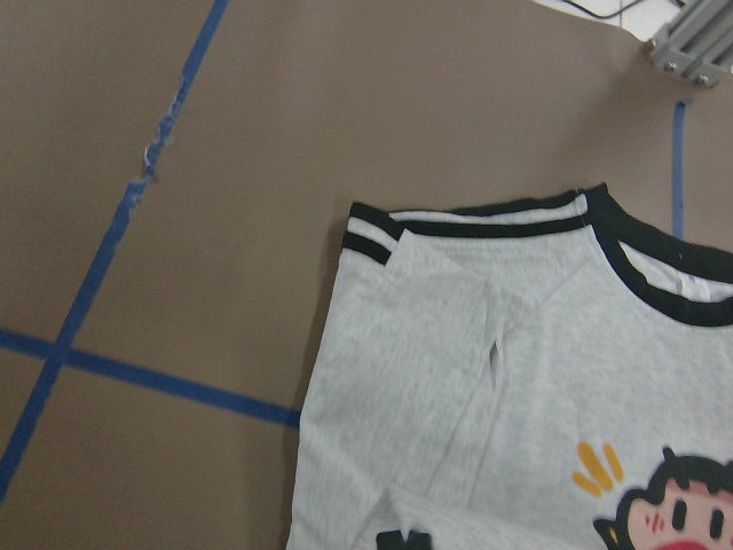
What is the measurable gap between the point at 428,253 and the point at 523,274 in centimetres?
7.2

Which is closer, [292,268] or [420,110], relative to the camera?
[292,268]

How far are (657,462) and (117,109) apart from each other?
1.437 ft

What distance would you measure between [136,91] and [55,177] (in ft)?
0.28

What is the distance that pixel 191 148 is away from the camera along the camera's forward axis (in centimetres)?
36.8

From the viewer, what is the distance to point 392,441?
325 millimetres

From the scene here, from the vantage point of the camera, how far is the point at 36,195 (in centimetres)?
33.6

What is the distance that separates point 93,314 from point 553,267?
1.021 feet

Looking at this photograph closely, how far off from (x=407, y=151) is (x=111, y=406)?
10.38 inches

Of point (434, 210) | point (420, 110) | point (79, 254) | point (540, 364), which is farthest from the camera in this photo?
point (420, 110)

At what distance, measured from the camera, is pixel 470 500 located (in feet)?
1.06

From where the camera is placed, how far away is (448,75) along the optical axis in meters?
0.44

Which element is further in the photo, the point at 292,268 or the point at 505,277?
the point at 505,277

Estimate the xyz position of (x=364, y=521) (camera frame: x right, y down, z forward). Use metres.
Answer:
(-0.001, 0.139, 0.305)

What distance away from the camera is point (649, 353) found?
1.257 feet

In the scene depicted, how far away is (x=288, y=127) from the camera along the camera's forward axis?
1.278 feet

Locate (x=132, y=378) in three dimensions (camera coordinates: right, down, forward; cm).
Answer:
(-13.7, 5.8, 31.0)

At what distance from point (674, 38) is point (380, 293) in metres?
0.35

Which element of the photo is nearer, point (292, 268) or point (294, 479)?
point (294, 479)

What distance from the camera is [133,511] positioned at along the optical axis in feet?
0.94

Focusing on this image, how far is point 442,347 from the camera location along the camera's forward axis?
1.157 feet

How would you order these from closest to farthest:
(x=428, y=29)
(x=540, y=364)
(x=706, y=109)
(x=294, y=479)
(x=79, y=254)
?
(x=294, y=479) → (x=79, y=254) → (x=540, y=364) → (x=428, y=29) → (x=706, y=109)

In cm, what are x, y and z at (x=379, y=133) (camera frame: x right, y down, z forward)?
(1.0, -11.0, 40.5)
